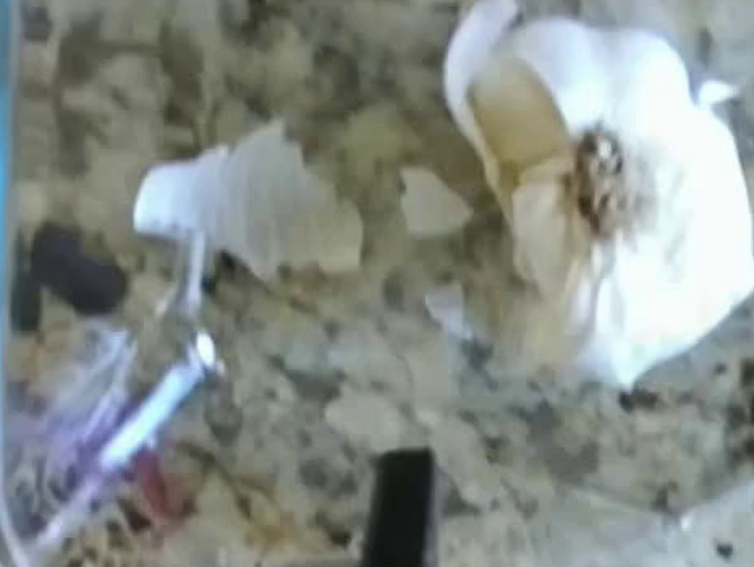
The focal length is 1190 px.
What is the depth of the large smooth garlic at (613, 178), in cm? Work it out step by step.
Physical span ≈ 5.5 cm
Edge pixels: (564, 19), (670, 357)
Apparent span = √((670 - 564)² + (357 - 19)²) = 354 px
Depth = focal length × physical span / apparent span = 1190 × 5.5 / 354 = 18.5 cm
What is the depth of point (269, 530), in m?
0.26
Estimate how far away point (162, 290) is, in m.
0.23
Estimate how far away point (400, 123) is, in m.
0.21
